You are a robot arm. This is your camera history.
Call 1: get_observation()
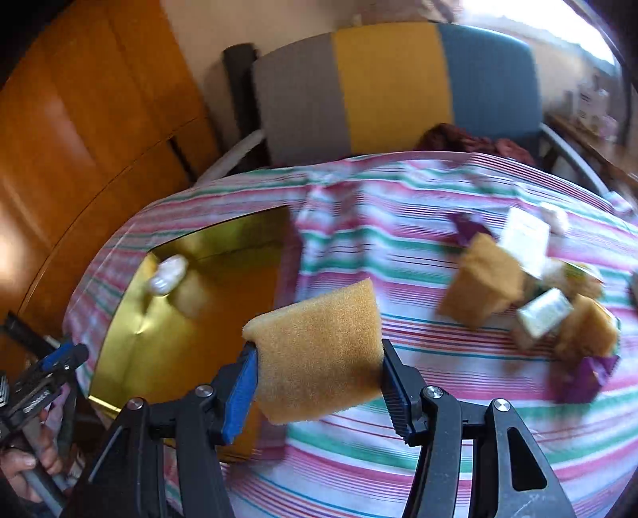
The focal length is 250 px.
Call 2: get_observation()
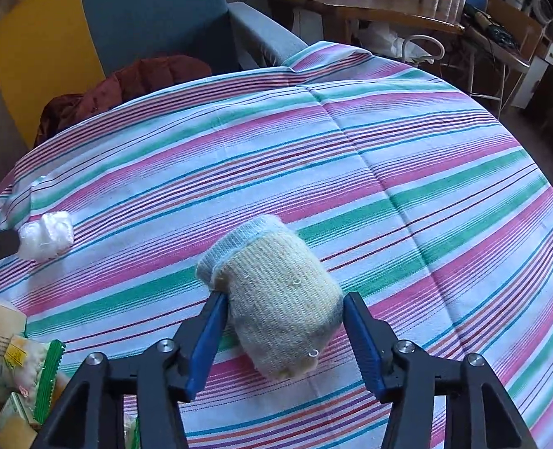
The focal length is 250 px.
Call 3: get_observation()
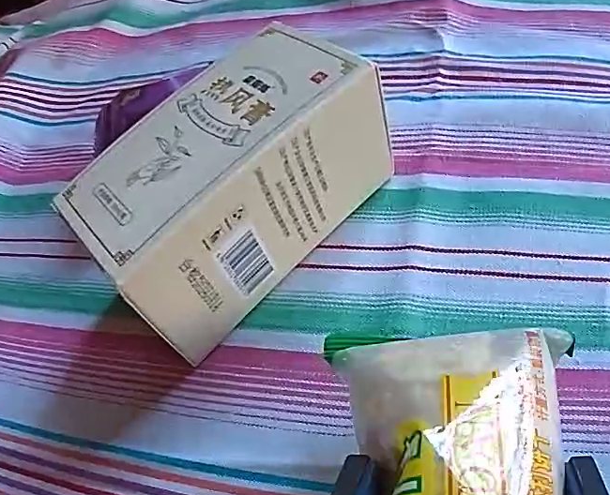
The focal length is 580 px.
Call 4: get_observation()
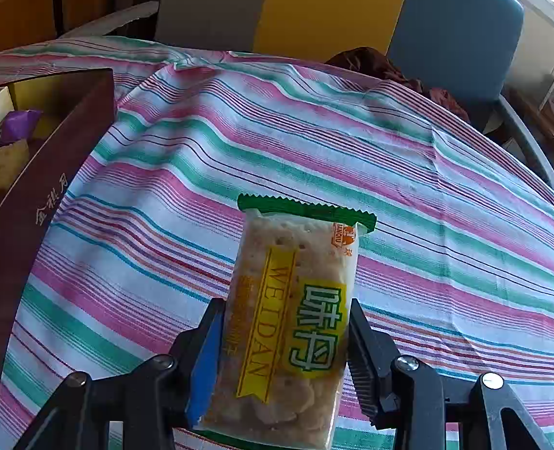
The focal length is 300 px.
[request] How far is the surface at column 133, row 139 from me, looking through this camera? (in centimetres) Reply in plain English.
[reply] Somewhere near 23.5 cm.
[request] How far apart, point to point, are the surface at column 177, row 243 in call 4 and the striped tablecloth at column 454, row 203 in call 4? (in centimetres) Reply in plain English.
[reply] It's about 25.0 cm.
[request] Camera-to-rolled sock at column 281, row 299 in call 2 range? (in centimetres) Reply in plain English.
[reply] Somewhere near 10.5 cm.
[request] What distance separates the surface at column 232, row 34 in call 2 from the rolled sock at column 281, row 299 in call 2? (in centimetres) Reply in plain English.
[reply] I get 71.6 cm.
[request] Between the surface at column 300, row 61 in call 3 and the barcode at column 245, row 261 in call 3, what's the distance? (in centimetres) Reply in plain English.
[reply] About 6.2 cm apart.
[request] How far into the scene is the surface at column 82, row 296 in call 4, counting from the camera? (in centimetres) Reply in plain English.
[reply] Approximately 13.3 cm.
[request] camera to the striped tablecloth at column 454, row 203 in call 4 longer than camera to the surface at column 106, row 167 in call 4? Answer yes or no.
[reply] Yes
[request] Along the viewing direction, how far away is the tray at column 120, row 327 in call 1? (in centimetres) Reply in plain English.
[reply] About 26.5 cm.
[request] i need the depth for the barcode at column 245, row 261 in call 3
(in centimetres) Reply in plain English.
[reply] About 16.8 cm.
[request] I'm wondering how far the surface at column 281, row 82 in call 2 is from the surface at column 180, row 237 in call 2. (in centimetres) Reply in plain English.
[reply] Around 21.4 cm.
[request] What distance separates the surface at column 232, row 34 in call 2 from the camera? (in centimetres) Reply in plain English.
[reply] Close to 54.4 cm.
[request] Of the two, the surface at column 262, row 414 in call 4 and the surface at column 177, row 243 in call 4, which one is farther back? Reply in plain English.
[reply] The surface at column 177, row 243 in call 4.
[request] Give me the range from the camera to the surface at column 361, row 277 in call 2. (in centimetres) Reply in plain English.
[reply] 14.6 cm, roughly.
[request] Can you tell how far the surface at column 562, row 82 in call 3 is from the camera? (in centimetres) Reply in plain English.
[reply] Its depth is about 20.6 cm.
